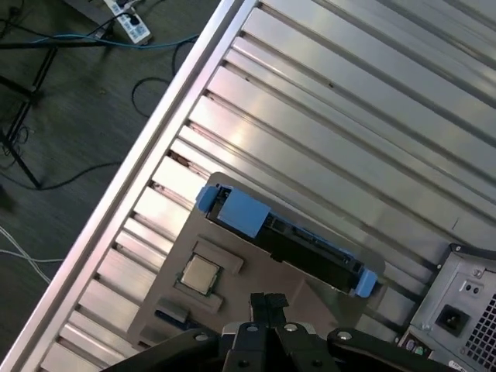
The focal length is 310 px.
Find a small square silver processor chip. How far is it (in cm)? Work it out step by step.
Position in the image: (200, 271)
Opposite edges: (186, 267), (214, 282)
Apparent span = √((214 − 186)² + (282 − 267)²) = 32 px
Real span ≈ 3.3 cm
Depth = focal length × real span ÷ apparent span = 310 × 3.3 ÷ 32 = 32.0 cm
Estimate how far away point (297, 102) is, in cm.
35.0
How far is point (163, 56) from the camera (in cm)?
119.7
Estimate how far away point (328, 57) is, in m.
0.351
